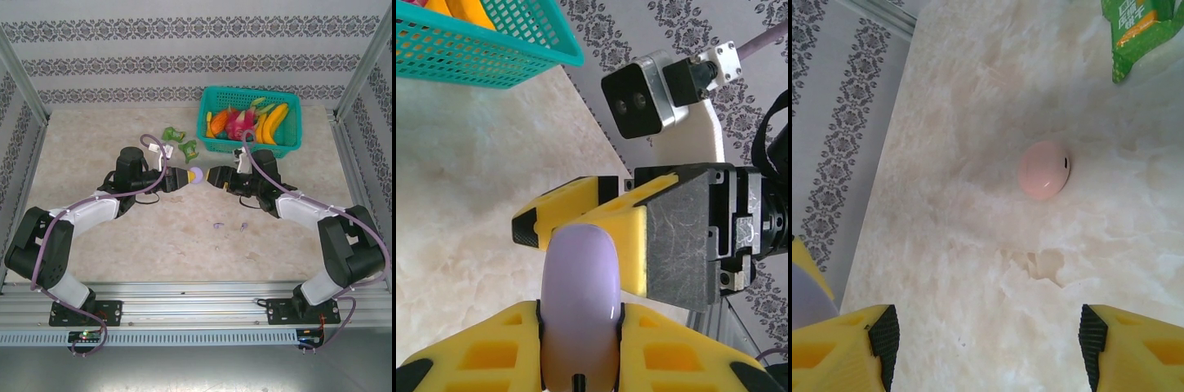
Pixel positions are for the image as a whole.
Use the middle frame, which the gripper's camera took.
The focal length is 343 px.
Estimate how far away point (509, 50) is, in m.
0.331
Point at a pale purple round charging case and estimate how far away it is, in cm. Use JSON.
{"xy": [580, 292], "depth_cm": 8.0}
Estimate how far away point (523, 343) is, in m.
0.072
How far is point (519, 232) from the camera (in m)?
0.190
